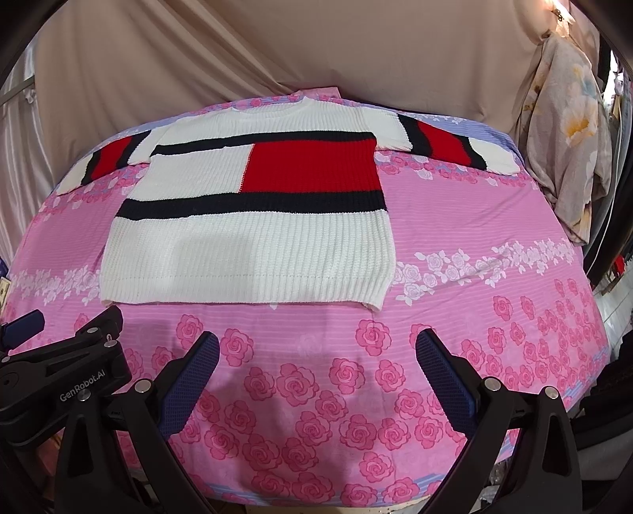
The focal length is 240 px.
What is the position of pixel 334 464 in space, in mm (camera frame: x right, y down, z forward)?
(16, 161, 148)

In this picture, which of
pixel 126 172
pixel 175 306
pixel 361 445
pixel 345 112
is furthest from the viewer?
pixel 345 112

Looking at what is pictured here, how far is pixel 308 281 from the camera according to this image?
237 millimetres

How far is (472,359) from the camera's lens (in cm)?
20.1

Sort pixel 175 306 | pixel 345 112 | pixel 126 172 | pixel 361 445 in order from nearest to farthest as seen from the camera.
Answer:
pixel 361 445, pixel 175 306, pixel 126 172, pixel 345 112

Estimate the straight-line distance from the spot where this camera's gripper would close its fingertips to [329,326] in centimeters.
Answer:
9.3

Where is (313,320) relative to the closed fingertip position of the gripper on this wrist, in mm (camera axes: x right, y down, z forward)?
(-3, 15, 93)

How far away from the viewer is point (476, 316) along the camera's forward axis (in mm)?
228

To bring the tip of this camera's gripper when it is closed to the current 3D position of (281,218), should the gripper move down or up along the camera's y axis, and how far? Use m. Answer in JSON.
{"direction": "up", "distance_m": 0.089}

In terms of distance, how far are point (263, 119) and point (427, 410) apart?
1.585ft

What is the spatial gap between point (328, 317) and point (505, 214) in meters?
0.36

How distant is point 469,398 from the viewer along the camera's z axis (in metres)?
0.06

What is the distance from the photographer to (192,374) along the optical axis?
0.08 metres

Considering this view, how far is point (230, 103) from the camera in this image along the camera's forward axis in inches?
17.71

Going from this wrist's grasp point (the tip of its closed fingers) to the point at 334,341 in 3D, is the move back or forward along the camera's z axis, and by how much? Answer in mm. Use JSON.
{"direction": "forward", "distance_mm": 83}

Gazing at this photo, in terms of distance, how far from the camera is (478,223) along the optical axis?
11.96 inches

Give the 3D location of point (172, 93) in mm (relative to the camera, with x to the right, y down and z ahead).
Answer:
(-326, -391, 382)

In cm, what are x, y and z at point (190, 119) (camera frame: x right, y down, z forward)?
(-24.8, -28.7, 37.6)

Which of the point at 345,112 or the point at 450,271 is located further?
the point at 345,112

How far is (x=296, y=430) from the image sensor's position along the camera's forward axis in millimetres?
166

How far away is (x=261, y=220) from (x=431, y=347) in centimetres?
22.7

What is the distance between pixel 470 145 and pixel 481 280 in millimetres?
357

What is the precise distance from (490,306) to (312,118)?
0.42 metres

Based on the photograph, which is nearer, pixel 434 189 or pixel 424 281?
pixel 424 281

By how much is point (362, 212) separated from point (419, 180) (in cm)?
13.9

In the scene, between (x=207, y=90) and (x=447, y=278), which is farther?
(x=207, y=90)

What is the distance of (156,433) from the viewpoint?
0.141 feet
